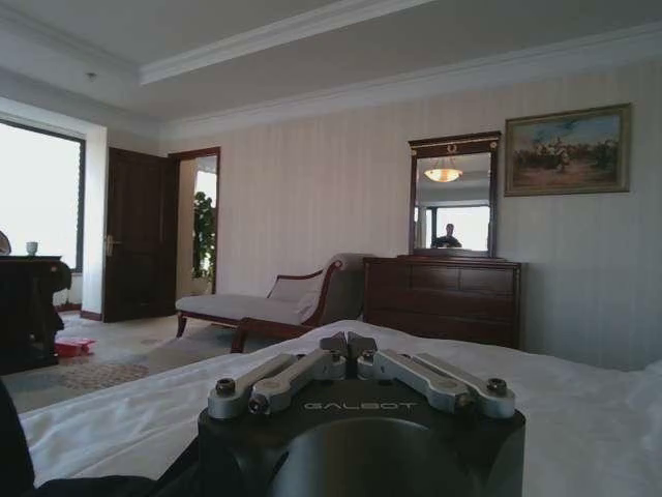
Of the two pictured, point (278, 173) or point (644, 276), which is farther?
point (278, 173)

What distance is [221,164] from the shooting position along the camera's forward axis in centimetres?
453.8

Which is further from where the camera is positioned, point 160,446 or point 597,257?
point 597,257

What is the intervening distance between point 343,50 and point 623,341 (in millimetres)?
2823

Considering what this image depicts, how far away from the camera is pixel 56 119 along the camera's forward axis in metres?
4.097

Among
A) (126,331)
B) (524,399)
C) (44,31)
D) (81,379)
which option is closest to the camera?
(524,399)

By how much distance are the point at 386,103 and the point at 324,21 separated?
1.002m

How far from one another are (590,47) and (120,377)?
391.3 cm

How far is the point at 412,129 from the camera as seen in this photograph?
3436 mm

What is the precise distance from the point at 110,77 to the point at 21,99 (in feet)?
2.761

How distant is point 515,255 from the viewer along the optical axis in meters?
3.014

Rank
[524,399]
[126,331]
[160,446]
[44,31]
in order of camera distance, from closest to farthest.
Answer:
[160,446], [524,399], [44,31], [126,331]

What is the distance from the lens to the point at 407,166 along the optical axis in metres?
3.452

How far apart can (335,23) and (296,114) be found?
1.374m

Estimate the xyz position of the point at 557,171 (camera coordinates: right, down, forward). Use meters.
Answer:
(1.649, -0.570, 2.878)

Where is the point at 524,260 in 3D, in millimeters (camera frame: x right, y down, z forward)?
(1466, 70, 2981)

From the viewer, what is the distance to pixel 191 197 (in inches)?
203.39

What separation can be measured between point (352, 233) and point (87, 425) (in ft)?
10.302

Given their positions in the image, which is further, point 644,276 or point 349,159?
point 349,159

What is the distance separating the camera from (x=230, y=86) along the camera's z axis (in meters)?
3.759

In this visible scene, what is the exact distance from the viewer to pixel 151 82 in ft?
12.060

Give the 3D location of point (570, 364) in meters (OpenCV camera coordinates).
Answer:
(0.722, 0.337, 1.188)

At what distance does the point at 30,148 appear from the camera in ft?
14.661
